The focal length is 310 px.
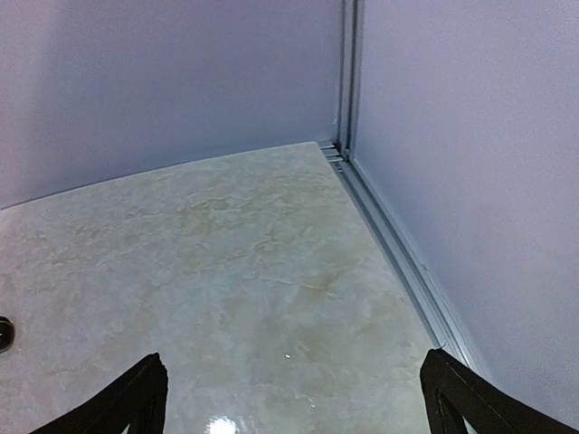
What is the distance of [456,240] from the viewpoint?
29.9 centimetres

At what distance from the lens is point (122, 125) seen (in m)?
0.462

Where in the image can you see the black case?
[4, 334]

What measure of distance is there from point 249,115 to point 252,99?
0.096 ft

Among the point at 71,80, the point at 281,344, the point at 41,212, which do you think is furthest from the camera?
the point at 41,212

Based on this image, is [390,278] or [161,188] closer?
[390,278]

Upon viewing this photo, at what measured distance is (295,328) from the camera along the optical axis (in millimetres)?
296

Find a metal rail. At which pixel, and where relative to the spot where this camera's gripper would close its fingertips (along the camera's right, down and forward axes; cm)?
(398, 249), offset (13.6, -1.0, 28.4)

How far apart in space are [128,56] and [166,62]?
0.065 m

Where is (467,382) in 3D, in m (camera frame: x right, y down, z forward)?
(0.048, 0.046, 0.066)

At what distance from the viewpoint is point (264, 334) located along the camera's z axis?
0.292 meters

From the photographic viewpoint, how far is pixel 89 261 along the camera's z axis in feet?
1.187

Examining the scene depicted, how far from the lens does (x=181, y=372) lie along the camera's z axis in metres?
0.261

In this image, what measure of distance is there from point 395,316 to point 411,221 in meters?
0.149

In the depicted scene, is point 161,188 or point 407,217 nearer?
point 407,217

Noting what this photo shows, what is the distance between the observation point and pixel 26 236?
0.399 metres

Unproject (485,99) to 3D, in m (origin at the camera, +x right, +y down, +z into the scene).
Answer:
(0.172, -0.102, 0.222)

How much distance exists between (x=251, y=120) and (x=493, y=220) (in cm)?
41.6

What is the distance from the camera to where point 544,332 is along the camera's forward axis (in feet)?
0.585
